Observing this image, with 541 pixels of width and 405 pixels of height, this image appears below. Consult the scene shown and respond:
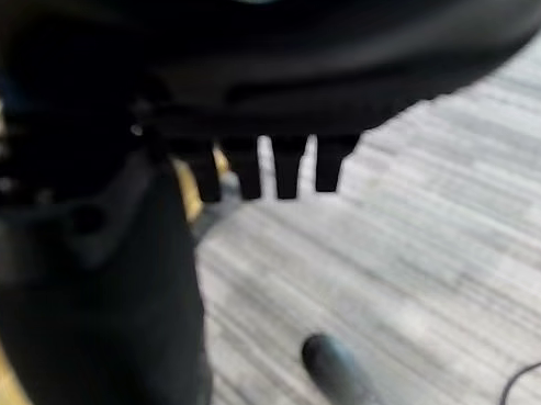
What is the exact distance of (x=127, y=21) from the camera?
49 millimetres

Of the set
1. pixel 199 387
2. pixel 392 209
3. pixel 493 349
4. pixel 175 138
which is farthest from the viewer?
pixel 392 209

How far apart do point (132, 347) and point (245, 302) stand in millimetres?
522

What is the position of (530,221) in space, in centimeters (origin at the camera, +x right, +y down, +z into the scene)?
(40.6, 2.9, 50.3)

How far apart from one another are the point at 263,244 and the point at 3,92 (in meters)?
0.559

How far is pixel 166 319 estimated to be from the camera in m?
0.084

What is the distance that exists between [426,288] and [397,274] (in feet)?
0.147

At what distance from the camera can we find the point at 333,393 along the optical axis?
47.1 centimetres

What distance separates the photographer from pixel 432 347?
472 millimetres

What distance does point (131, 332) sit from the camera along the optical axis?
0.249ft

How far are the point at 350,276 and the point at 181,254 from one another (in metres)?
0.493

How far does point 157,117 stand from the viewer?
0.069 metres

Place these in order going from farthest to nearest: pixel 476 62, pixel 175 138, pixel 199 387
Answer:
pixel 199 387, pixel 175 138, pixel 476 62

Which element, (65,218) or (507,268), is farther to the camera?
(507,268)

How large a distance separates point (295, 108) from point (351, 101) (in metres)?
0.011

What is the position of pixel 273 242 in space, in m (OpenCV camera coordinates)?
(0.007, 0.072, 0.608)

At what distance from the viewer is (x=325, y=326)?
52.4 cm

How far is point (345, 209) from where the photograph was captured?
593mm

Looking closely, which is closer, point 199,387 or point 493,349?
point 199,387

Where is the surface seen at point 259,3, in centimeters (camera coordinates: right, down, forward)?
(-0.2, -2.8, 4.7)

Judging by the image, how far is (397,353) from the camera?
48.0cm

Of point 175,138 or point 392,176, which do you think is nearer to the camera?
point 175,138

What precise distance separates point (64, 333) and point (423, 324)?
0.520 metres
